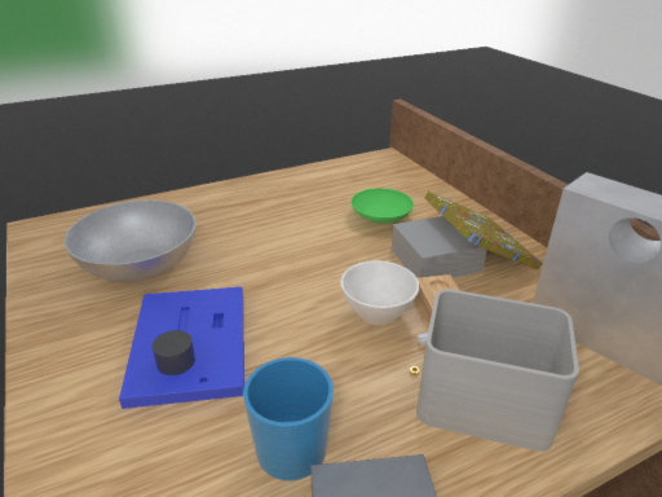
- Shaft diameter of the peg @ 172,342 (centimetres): 4.2 cm
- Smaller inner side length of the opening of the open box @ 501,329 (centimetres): 9.5 cm
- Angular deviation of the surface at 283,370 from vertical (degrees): 3 deg
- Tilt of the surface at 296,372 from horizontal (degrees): 86 deg
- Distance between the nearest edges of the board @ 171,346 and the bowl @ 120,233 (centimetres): 2.5 cm
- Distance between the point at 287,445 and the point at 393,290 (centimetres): 29.9 cm
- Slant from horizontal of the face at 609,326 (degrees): 90 deg
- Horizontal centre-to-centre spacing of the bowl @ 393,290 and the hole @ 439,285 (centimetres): 8.7 cm
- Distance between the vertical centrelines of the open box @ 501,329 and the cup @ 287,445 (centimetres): 21.5 cm
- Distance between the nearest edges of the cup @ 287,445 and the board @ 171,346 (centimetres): 5.1 cm
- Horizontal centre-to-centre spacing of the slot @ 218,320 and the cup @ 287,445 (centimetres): 20.1 cm
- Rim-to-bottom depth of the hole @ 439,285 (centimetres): 0.5 cm
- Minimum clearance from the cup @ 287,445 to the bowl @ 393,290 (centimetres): 14.2 cm
